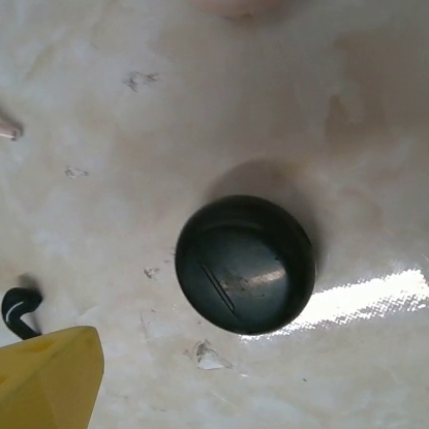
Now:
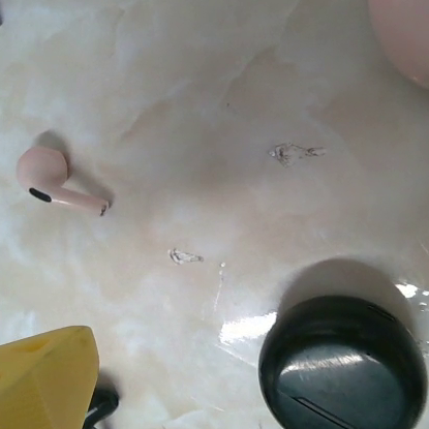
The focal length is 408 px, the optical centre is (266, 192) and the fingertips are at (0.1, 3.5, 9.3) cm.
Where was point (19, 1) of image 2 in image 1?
out of view
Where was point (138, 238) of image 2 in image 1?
[43, 158]
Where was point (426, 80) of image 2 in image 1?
[206, 5]
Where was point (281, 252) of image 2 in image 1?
[140, 164]
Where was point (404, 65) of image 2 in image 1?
out of view
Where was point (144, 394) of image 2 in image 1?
[59, 293]
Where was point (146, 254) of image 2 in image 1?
[50, 172]
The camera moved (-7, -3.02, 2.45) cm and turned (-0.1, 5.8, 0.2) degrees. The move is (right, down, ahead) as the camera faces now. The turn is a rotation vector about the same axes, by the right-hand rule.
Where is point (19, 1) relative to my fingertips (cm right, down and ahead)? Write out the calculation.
In image 1: out of view, so can't triangulate
Depth by eye ≈ 13.1 cm
Right of the camera ≈ -8.1 cm
Down from the camera ≈ -6.2 cm
From the fingertips = (right, down, depth) - fingertips = (-8.1, -6.2, 13.1) - (0.1, 3.5, 9.3) = (-8.2, -9.7, 3.8) cm
Between the fingers? no
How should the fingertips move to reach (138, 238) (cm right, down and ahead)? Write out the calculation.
In image 1: (43, 158)
Lens distortion: small
With the camera's turn undone = (43, 158) rotated by (0.1, -5.8, -0.2) degrees = (-14, 156)
Parallax in x = -14 - 138 = -152 px
Pixels from centre = -14 - 266 = -280 px
Depth = (focal length * move right - pixels from centre * move ahead) / parallax = (408 * (-7) - (-280) * 2.45) / (-152) = (-2856 - (-686)) / (-152) = -2170 / (-152) = 14.3 cm
Right of the camera = (x - centre x) * depth / focal length = (138 - 266) * 14.3 / 408 = -4.5 cm
Down from the camera = (y - centre y) * depth / focal length = (238 - 192) * 14.3 / 408 = 1.6 cm
From the fingertips = (right, down, depth) - fingertips = (-4.5, 1.6, 14.3) - (0.1, 3.5, 9.3) = (-4.6, -1.9, 5.0) cm
Between the fingers? no
